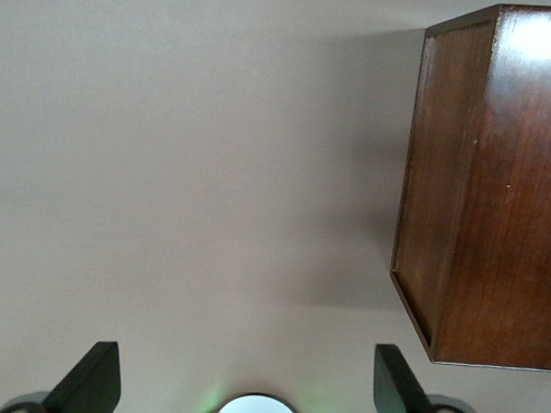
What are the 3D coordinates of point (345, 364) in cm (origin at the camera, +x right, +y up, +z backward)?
(11.4, -25.6, -70.1)

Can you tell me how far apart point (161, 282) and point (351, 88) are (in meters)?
0.403

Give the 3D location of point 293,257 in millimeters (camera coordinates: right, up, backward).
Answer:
(27, -76, -649)

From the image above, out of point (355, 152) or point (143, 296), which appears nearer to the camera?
point (355, 152)

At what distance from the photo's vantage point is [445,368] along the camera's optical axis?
2.281 feet

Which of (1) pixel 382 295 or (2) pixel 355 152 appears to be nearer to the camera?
(2) pixel 355 152

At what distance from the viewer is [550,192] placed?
0.391 metres

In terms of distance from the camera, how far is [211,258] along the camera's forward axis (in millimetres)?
656

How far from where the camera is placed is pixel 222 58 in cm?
57.1

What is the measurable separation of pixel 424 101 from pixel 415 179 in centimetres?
10.0

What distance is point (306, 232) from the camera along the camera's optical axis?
2.089 ft

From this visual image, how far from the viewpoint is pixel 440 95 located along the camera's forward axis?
1.595 ft

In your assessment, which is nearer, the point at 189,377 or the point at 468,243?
the point at 468,243

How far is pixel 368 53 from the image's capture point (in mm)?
561

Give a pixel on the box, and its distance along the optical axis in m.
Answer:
(516, 186), 0.391 m

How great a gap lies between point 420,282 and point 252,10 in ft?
1.309

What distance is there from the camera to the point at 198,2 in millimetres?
553

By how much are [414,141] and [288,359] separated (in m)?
0.394
